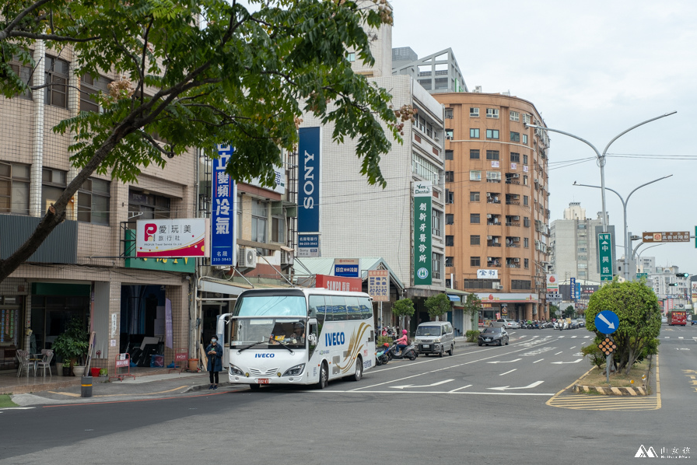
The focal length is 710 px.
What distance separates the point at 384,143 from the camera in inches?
401

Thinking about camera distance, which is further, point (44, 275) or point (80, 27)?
point (44, 275)

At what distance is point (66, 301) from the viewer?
85.3ft

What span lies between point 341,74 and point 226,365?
17.7 metres

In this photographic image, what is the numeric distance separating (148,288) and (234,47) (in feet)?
70.6

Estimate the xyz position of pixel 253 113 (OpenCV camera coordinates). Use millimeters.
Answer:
(-1506, -1890, 11334)

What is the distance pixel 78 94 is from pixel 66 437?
14.5 m

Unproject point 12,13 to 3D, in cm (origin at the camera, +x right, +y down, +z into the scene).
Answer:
(-559, -364, 1184)

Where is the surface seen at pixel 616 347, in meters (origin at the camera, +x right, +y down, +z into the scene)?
(7.68, 3.29, 20.40)

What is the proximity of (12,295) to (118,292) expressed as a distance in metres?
3.29

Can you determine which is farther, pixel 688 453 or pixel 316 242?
pixel 316 242

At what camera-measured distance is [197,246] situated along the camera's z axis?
23448mm

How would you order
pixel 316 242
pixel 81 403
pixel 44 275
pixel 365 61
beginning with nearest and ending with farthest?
pixel 365 61 < pixel 81 403 < pixel 44 275 < pixel 316 242

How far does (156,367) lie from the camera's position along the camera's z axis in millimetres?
27523

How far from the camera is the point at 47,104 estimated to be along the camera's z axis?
22286mm

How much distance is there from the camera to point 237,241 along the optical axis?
3018 centimetres

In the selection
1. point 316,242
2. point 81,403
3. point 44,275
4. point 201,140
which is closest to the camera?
point 201,140

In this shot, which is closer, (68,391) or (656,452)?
(656,452)

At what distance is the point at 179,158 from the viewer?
2763cm

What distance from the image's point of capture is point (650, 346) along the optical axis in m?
23.6

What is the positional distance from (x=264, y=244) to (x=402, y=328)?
69.8 feet

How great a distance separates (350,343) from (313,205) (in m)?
11.2

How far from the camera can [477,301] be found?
61356mm
